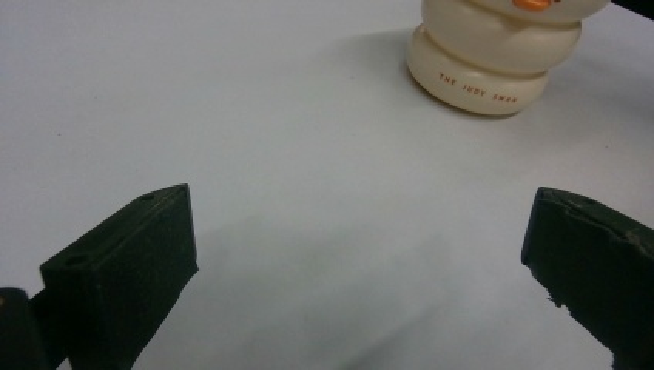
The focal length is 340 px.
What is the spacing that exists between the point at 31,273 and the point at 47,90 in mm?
121

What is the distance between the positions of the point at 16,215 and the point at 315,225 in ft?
0.424

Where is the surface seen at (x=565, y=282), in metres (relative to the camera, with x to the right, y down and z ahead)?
(0.049, 0.020, 0.069)

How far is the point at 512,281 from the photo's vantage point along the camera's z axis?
15.5 centimetres

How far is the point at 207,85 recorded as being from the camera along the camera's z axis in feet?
0.712

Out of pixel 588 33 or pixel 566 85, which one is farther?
pixel 588 33

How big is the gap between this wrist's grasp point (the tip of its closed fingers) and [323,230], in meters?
0.049

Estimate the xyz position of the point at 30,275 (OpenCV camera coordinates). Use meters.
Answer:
(-0.114, 0.035, 0.128)

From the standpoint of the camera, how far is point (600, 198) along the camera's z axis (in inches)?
7.89

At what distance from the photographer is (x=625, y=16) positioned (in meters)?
0.426

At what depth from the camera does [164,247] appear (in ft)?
0.243

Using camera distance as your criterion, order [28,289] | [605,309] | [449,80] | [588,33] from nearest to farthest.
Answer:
[605,309] < [28,289] < [449,80] < [588,33]

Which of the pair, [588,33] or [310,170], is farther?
[588,33]

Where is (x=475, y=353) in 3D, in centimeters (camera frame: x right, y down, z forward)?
(5.9, 6.7, 13.2)

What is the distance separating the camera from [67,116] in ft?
0.600

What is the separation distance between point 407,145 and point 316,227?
0.276 feet

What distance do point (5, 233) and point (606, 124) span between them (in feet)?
1.223

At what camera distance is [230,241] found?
14.9 cm

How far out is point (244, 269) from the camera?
14.1 centimetres

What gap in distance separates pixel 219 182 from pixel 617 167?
0.833 ft

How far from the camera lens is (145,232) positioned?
0.225 ft

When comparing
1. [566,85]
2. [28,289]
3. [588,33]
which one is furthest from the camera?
[588,33]

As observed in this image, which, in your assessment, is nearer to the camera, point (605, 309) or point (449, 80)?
point (605, 309)

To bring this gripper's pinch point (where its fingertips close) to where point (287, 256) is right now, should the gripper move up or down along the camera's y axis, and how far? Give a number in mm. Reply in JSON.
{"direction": "down", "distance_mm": 24}

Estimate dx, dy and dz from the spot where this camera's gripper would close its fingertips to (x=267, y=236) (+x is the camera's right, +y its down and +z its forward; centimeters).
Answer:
(-3.7, 1.6, 3.9)

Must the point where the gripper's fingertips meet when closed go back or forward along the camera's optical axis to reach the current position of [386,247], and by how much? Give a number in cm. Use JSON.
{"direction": "forward", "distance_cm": 4.4}

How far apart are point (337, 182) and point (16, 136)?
0.166 meters
